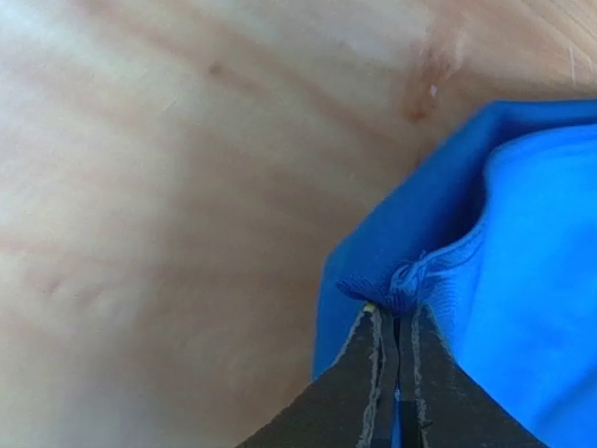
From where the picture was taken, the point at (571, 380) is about 30.8 cm away.
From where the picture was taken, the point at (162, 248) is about 24.1 cm away.
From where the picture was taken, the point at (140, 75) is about 21.9 cm away.
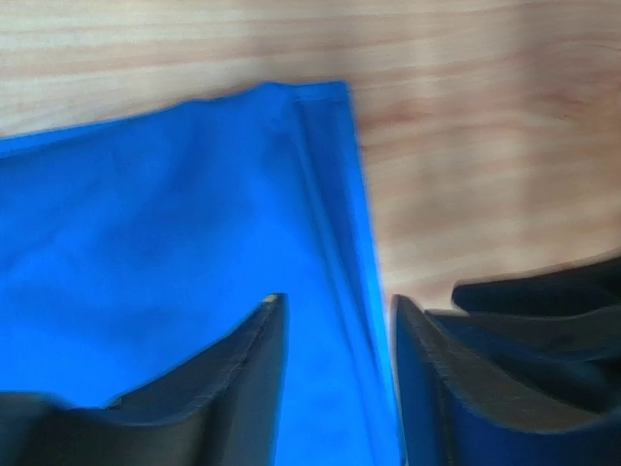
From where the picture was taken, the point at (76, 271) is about 22.7 cm away.
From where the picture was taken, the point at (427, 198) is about 27.6 cm away.
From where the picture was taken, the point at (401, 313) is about 13.0 cm away.
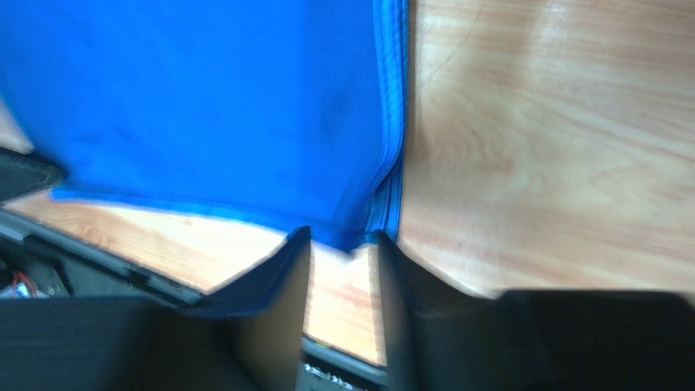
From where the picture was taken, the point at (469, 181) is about 14.7 cm away.
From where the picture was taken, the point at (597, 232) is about 13.8 cm away.
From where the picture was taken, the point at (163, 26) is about 15.8 cm away.
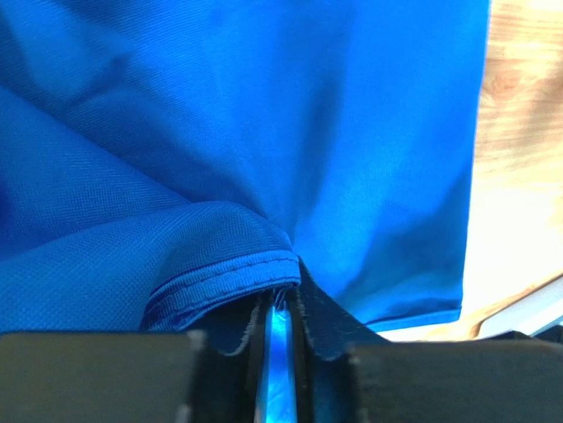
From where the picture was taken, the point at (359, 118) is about 13.4 cm away.
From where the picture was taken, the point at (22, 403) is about 2.9 cm away.
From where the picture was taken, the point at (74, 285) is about 8.3 cm away.
